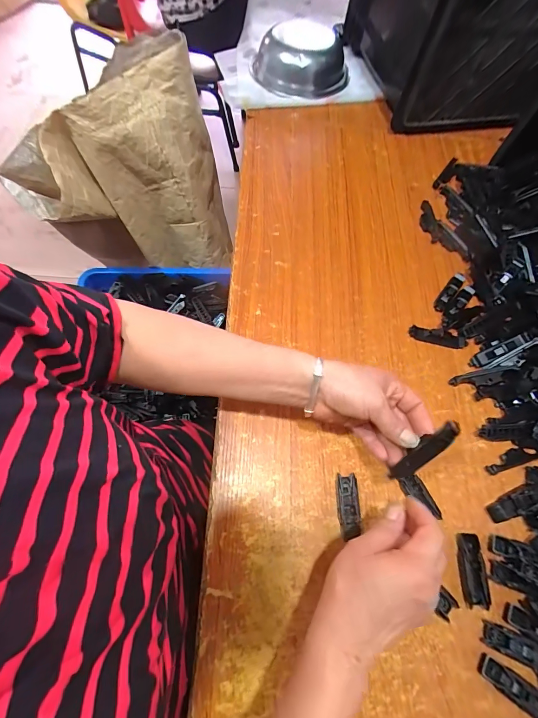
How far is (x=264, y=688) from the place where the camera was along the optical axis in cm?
30.4

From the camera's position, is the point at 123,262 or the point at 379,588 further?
the point at 123,262

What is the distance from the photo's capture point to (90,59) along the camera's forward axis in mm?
1246

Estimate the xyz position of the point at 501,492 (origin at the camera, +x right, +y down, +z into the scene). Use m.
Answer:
(0.274, 0.157, 0.387)

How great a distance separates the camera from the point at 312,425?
1.330ft

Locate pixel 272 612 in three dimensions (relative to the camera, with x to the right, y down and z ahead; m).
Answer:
(0.003, 0.251, 0.328)

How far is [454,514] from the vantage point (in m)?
0.374

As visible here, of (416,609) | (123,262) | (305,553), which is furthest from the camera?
(123,262)

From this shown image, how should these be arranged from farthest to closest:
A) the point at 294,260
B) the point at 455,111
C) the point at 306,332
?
the point at 455,111 → the point at 294,260 → the point at 306,332

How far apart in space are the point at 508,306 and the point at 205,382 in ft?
1.433

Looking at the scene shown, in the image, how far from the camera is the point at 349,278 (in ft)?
1.624

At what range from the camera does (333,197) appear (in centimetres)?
55.4

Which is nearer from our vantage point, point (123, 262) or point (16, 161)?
point (16, 161)

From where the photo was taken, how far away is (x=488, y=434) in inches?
15.73

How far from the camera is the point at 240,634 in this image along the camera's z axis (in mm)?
319

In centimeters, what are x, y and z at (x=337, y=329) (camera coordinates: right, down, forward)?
(9.5, -4.2, 46.0)

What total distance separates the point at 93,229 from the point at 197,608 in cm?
73.3

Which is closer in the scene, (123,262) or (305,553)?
(305,553)

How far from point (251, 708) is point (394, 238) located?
599mm

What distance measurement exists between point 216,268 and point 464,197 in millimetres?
534

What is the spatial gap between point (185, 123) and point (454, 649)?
84.5 cm

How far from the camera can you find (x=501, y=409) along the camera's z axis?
426 mm

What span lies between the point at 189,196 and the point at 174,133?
0.367 ft
